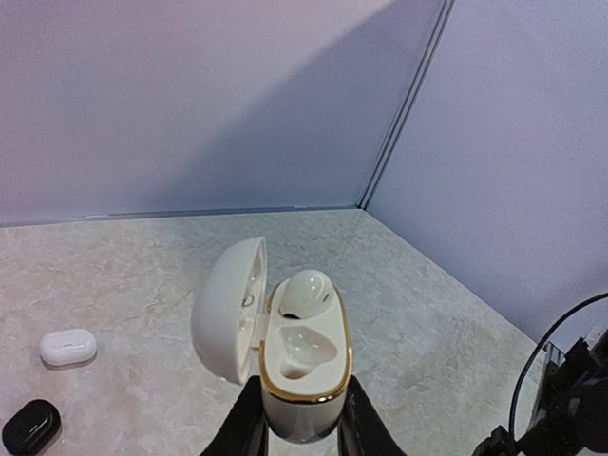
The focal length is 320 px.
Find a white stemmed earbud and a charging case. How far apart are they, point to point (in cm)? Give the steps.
White stemmed earbud: pixel (309, 294), depth: about 8.7 cm
Charging case: pixel (307, 351), depth: about 7.6 cm
Offset in the image plane: about 1.3 cm
Depth offset = 8.7 - 7.6 = 1.1 cm
Total distance = sqrt(offset in the image plane^2 + depth offset^2) = sqrt(1.3^2 + 1.1^2) = 1.7 cm
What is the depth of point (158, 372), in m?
0.31
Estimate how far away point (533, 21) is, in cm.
61.2
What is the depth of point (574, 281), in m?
0.62
